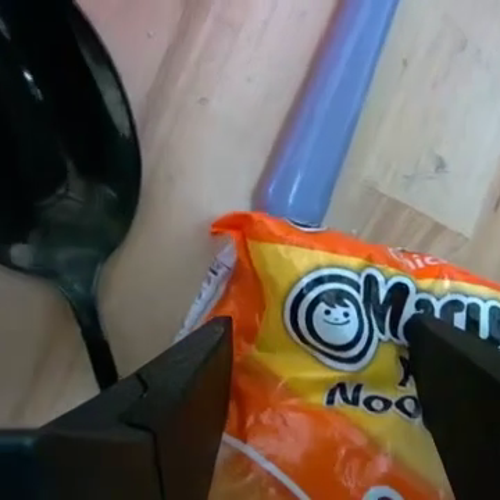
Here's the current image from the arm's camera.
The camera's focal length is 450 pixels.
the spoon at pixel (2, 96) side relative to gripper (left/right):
left
